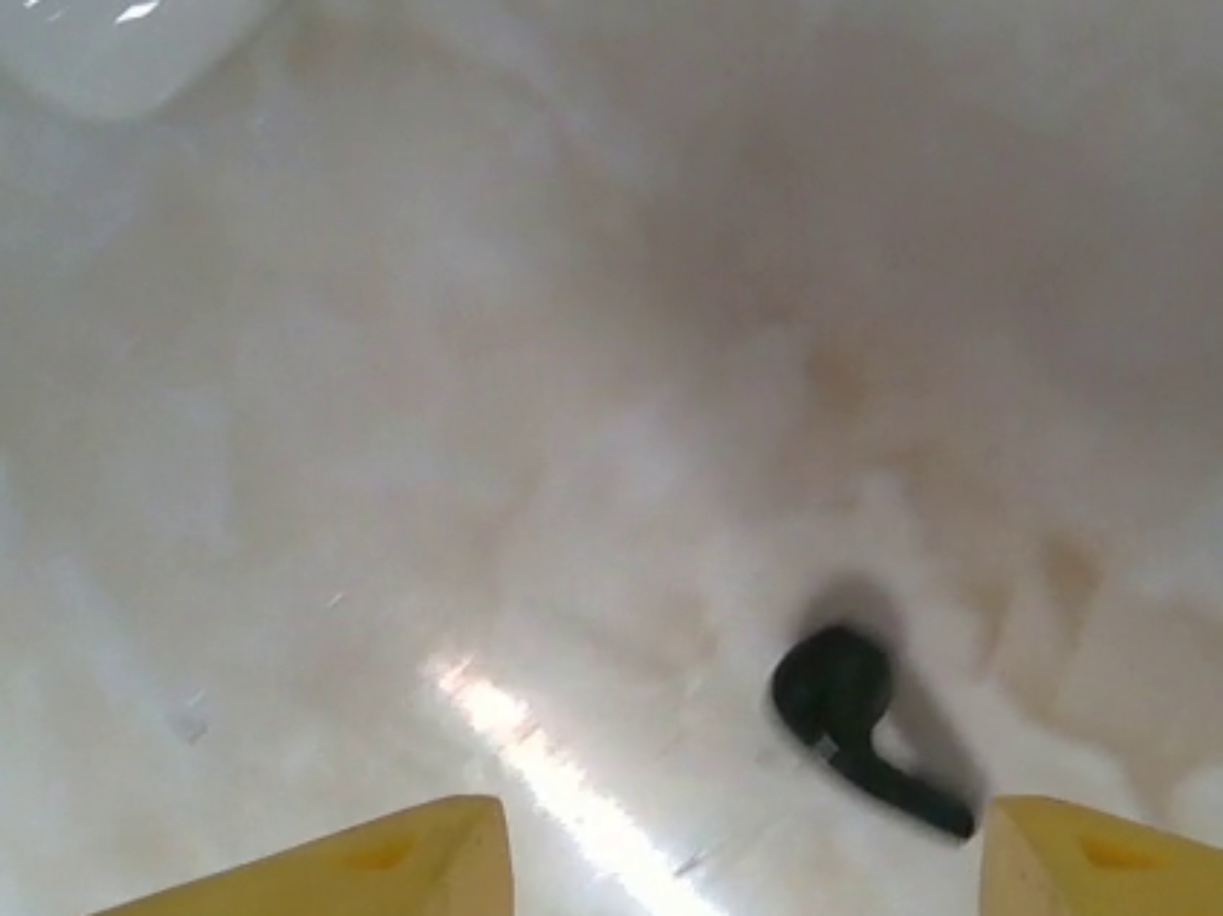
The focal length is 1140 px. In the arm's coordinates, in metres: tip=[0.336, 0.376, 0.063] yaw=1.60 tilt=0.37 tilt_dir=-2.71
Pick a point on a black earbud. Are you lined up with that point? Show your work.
Black earbud: at (834, 683)
Going straight down, the gripper lands at: (804, 661)
Error right in the picture ≈ 0.004 m
Error up in the picture ≈ -0.002 m
Picture right, in the arm's axes = (cos(yaw), sin(yaw)) = (cos(1.60), sin(1.60)) = (-0.029, 1.000)
Picture up, in the arm's axes = (-sin(yaw), cos(yaw)) = (-1.000, -0.029)
Move = error right × picture right + error up × picture up = 0.004 × (-0.029, 1.000) + (-0.002) × (-1.000, -0.029) = (0.002, 0.004) m
New position = tip + move = (0.336, 0.376) + (0.002, 0.004) = (0.338, 0.380) m
Distance to move = √(0.002² + 0.004²) = 0.004 m
Lined up (within 0.02 m)? 0.004 < 0.02, so yes
